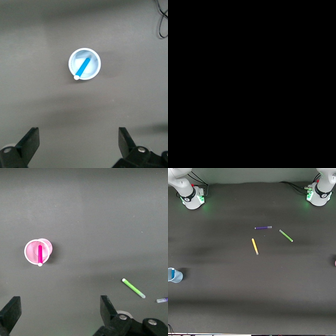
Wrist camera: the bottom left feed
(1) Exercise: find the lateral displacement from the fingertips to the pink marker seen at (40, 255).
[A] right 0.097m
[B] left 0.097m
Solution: [B]
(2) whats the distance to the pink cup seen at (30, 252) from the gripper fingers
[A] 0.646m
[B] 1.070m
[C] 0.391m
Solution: [C]
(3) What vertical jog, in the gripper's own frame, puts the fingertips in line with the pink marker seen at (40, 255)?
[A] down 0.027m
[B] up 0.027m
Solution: [B]
